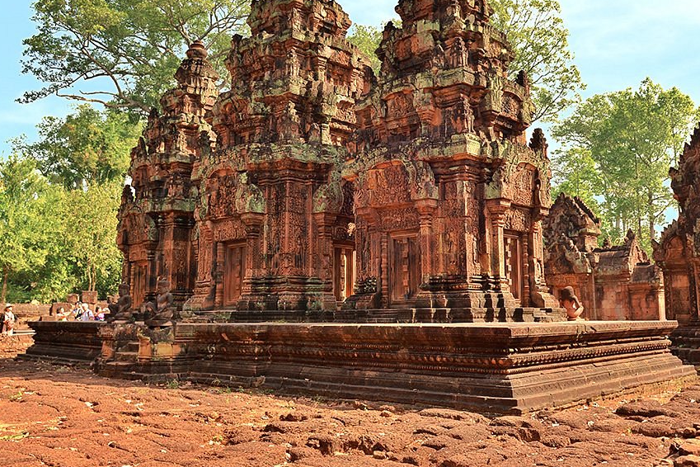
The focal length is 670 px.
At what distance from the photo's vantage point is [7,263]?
96.2 ft

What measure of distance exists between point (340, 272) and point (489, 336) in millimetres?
7895

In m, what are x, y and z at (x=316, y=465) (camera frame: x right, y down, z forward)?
(-0.25, 1.76, 5.19)

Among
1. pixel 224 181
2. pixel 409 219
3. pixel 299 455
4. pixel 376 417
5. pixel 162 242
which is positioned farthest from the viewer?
pixel 162 242

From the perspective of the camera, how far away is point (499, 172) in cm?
1115

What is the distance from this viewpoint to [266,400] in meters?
9.08

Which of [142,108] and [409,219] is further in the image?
[142,108]

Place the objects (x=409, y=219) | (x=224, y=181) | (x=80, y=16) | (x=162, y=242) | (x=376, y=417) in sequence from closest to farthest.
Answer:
(x=376, y=417), (x=409, y=219), (x=224, y=181), (x=162, y=242), (x=80, y=16)

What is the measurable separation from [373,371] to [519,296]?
4128mm

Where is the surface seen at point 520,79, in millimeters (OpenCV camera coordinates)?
(3324, -2994, 12660)

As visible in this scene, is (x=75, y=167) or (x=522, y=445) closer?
(x=522, y=445)

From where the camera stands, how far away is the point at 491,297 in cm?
1076

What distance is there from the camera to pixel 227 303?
15608mm

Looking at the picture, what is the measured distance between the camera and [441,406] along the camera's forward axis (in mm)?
7830

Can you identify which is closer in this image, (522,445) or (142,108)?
(522,445)

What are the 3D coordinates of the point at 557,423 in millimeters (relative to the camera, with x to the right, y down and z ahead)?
(2110, 1924, 6727)

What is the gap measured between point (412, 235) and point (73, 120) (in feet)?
95.7

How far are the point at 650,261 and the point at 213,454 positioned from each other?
19.5m

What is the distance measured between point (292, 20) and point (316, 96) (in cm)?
180

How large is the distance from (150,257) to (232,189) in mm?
5072

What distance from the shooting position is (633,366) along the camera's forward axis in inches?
385

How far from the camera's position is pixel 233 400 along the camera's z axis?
9063 millimetres

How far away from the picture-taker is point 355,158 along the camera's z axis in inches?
502
